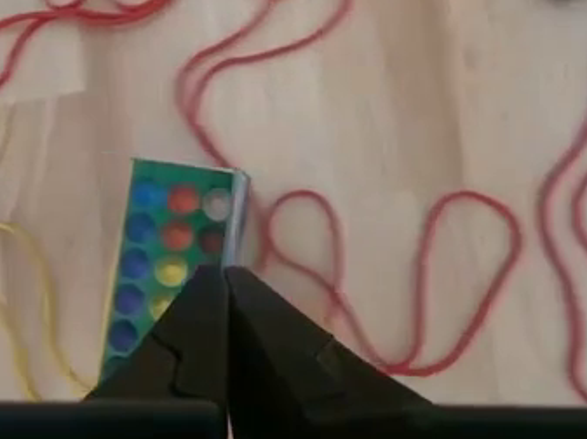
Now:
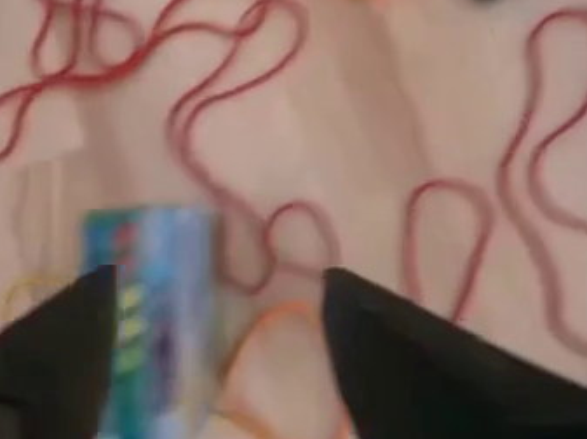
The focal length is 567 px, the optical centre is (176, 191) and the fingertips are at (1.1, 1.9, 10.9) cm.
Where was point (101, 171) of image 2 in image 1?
[97, 122]
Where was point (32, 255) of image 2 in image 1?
[7, 200]
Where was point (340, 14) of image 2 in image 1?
out of view
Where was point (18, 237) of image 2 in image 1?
out of view
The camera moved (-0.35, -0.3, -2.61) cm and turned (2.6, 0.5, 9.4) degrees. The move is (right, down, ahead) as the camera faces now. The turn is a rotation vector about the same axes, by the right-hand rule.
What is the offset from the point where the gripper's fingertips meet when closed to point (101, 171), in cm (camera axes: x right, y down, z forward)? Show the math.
Match in image 1: (97, 122)
Lens distortion: small
Without the rotation = (97, 122) rotated by (-2.6, -0.5, -9.4) degrees = (84, 162)
Shift in x = 84 − 101 = -17 px
Pixels from centre = 84 − 176 = -92 px
Depth = (focal length × move right − pixels from centre × move ahead) ÷ shift = (567 × (-0.35) − (-92) × (-2.61)) ÷ (-17) = (-198.45 − 240.12) ÷ (-17) = -438.57 ÷ (-17) = 25.8 cm
Right of the camera = (x − centre x) × depth ÷ focal length = (101 − 176) × 25.8 ÷ 567 = -3.4 cm
Down from the camera = (y − centre y) × depth ÷ focal length = (171 − 191) × 25.8 ÷ 567 = -0.9 cm
Offset = (right, down, depth) − fingertips = (-3.4, -0.9, 25.8) − (1.1, 1.9, 10.9) = (-4.5, -2.8, 14.9) cm
Is that point where the fingertips would close? no
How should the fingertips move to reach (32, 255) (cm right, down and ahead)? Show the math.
Match in image 1: (7, 200)
Lens distortion: small
Without the rotation = (7, 200) rotated by (-2.6, -0.5, -9.4) degrees = (7, 254)
Shift in x = 7 − 32 = -25 px
Pixels from centre = 7 − 176 = -169 px
Depth = (focal length × move right − pixels from centre × move ahead) ÷ shift = (567 × (-0.35) − (-169) × (-2.61)) ÷ (-25) = (-198.45 − 441.09) ÷ (-25) = -639.54 ÷ (-25) = 25.6 cm
Right of the camera = (x − centre x) × depth ÷ focal length = (32 − 176) × 25.6 ÷ 567 = -6.5 cm
Down from the camera = (y − centre y) × depth ÷ focal length = (255 − 191) × 25.6 ÷ 567 = 2.9 cm
Offset = (right, down, depth) − fingertips = (-6.5, 2.9, 25.6) − (1.1, 1.9, 10.9) = (-7.6, 1.0, 14.7) cm
Is that point where the fingertips would close? no
